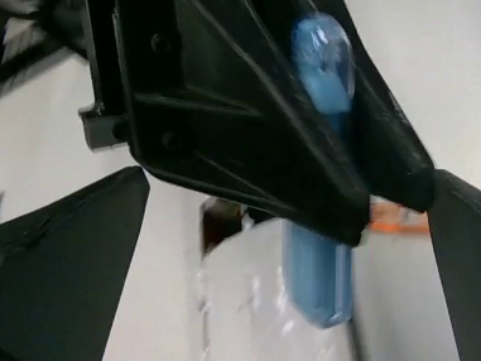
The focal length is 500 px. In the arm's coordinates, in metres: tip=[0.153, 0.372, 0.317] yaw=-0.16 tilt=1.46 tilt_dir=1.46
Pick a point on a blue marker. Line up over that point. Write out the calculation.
Blue marker: at (318, 264)
Where the gripper would land: (283, 179)
Gap right in the image ≈ 0.007 m
Gap up in the image ≈ -0.023 m
Image right, in the arm's axes = (cos(yaw), sin(yaw)) = (cos(-0.16), sin(-0.16)) = (0.987, -0.159)
Image up, in the arm's axes = (-sin(yaw), cos(yaw)) = (0.159, 0.987)
Move = gap right * image right + gap up * image up = 0.007 * (0.987, -0.159) + (-0.023) * (0.159, 0.987) = (0.003, -0.024) m
New position = tip + move = (0.153, 0.372) + (0.003, -0.024) = (0.156, 0.348) m
Length of the move = sqrt(0.003^2 + (-0.024)^2) = 0.024 m
Lined up already (within 0.02 m)? 0.024 >= 0.02, so no
